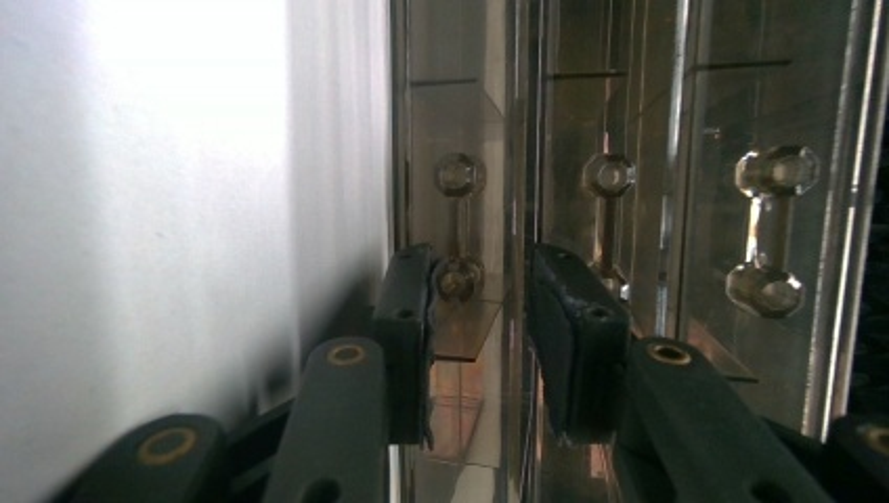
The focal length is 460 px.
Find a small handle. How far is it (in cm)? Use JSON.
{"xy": [776, 175], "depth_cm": 8.5}
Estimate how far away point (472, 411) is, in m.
0.108
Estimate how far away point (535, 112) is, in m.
0.097
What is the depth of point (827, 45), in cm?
8.4
